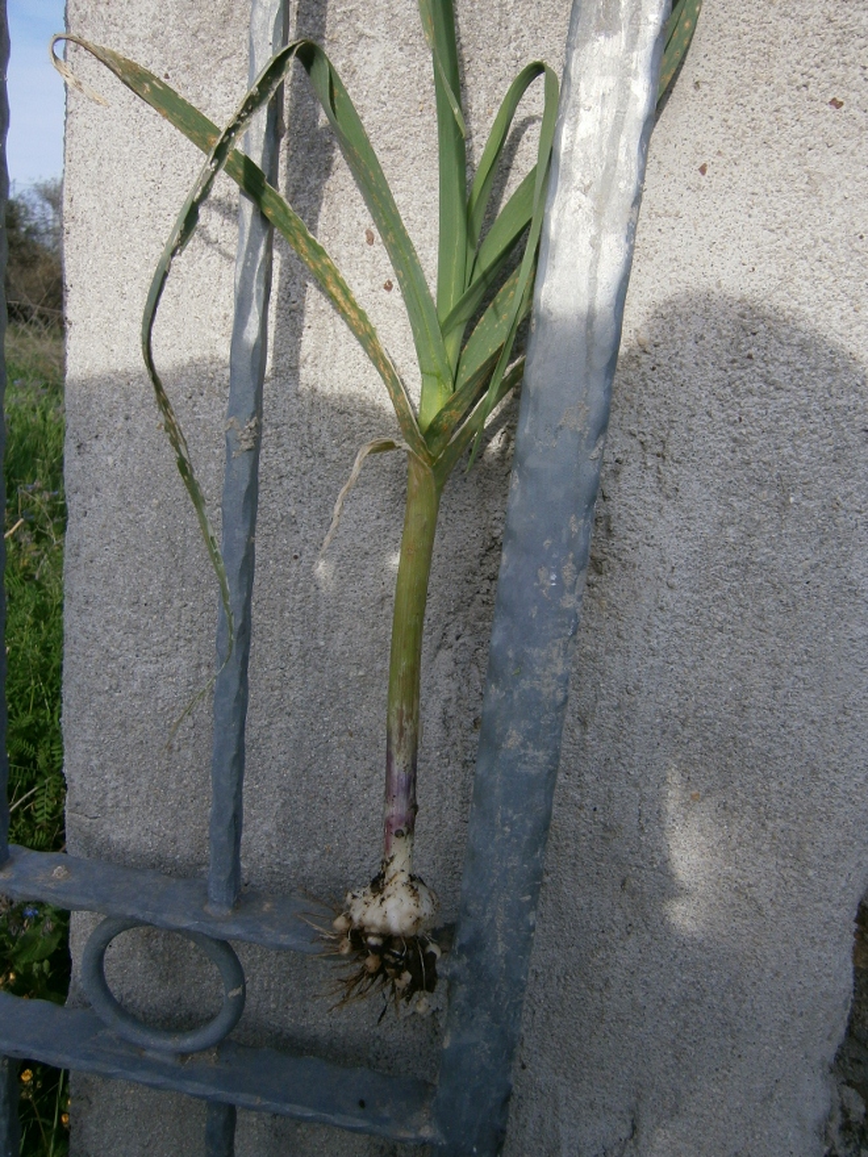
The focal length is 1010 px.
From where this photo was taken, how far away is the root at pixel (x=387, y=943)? 0.565 meters
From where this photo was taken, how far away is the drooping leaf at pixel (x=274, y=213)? 0.562 meters
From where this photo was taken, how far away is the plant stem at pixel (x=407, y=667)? 0.595 meters
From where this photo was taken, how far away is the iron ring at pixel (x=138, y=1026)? 0.655 meters
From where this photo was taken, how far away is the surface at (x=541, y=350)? 0.529 meters
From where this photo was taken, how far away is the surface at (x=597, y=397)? 0.527 meters
